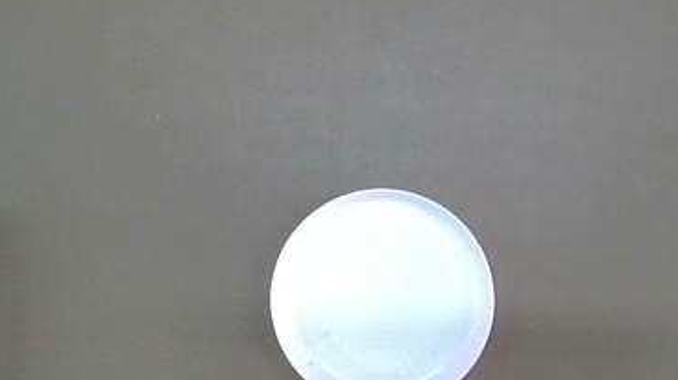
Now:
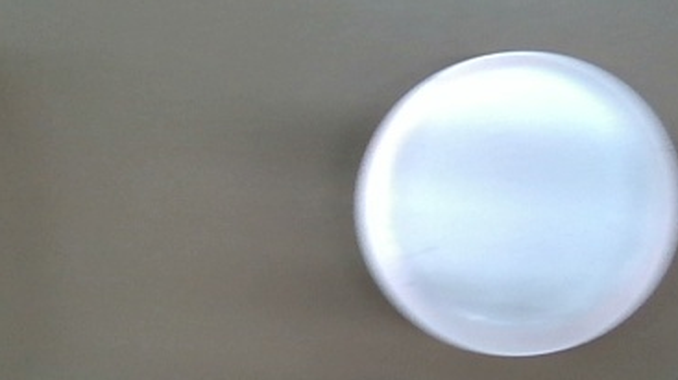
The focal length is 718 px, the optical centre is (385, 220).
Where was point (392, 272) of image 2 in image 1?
[297, 355]
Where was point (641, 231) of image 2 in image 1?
[472, 309]
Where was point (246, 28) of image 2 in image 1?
[184, 182]
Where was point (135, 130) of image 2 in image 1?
[99, 260]
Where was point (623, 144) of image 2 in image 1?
[453, 249]
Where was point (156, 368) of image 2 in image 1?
out of view
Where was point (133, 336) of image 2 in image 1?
out of view
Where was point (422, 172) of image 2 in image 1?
[314, 278]
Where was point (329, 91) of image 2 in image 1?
[245, 224]
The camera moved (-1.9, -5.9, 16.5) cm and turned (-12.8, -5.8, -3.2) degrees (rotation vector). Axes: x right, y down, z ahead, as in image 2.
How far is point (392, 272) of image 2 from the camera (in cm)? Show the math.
Match in image 1: (297, 355)
Lens distortion: small
Without the rotation = (297, 355) rotated by (12.8, 5.8, 3.2) degrees = (368, 190)
Parallax in y = 190 - 272 = -82 px
Pixels from centre = 190 - 220 = -30 px
Depth = (focal length * move down - pixels from centre * move ahead) / parallax = (718 * (-5.9) - (-30) * 16.5) / (-82) = (-4236.2 - (-495)) / (-82) = -3741.2 / (-82) = 45.6 cm
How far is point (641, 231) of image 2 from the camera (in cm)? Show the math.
Match in image 1: (472, 309)
Lens distortion: small
Without the rotation = (472, 309) rotated by (12.8, 5.8, 3.2) degrees = (546, 155)
Parallax in x = 546 - 641 = -95 px
Pixels from centre = 546 - 385 = 161 px
Depth = (focal length * move right - pixels from centre * move ahead) / parallax = (718 * (-1.9) - 161 * 16.5) / (-95) = (-1364.2 - 2656.5) / (-95) = -4020.7 / (-95) = 42.3 cm
